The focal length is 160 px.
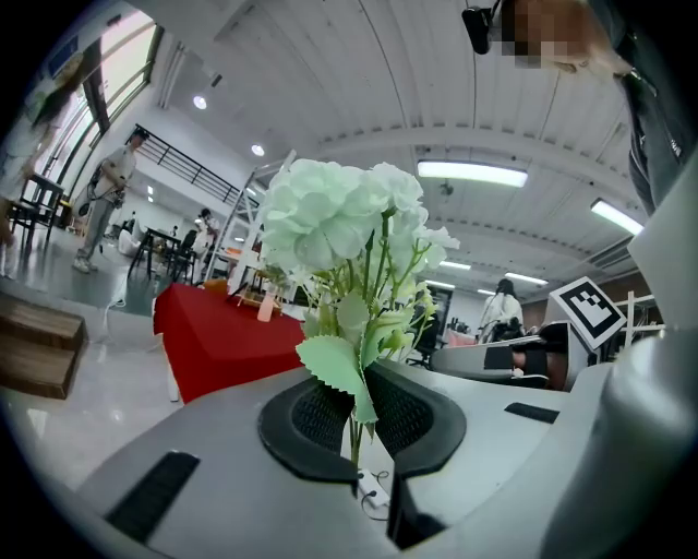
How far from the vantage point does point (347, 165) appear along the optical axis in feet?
7.360

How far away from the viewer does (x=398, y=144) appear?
1.468m

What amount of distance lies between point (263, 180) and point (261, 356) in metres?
1.766

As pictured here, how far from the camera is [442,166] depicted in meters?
1.417

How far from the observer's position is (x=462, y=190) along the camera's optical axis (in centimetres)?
200.6

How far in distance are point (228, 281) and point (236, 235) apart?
19.470 feet

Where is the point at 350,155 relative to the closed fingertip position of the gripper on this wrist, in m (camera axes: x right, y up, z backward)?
(-0.044, 1.805, -1.920)

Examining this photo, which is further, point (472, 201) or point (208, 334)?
point (472, 201)

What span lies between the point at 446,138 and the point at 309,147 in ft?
5.611

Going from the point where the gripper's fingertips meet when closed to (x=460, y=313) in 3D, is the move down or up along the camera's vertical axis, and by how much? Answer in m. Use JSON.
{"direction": "down", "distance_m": 1.105}

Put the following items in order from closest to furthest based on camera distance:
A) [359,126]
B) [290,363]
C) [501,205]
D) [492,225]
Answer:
1. [290,363]
2. [359,126]
3. [501,205]
4. [492,225]

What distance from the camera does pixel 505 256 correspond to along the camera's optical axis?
3.083 m

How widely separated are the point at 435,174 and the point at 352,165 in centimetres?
127.0

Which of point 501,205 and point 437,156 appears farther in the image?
point 501,205

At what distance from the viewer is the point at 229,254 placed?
116.9cm

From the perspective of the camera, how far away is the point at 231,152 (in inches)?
162.39

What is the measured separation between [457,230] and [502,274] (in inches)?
92.88

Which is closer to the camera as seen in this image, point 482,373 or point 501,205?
point 482,373

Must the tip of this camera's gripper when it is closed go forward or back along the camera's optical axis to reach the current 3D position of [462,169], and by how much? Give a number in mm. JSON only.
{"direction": "forward", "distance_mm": 1226}

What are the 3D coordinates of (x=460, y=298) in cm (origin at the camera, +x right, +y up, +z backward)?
(347.9, -64.8, -477.3)

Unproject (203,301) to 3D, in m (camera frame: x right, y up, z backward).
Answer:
(-0.674, -0.105, -0.590)

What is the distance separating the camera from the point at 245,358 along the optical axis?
33.8 cm

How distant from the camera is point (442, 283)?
4.824 m

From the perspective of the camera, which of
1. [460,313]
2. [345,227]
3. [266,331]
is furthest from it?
[460,313]

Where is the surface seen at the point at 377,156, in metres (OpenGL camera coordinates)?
(0.336, 1.661, -1.936)

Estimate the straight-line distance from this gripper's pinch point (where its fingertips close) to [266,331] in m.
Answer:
0.602

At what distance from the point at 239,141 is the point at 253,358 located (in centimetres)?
614.6
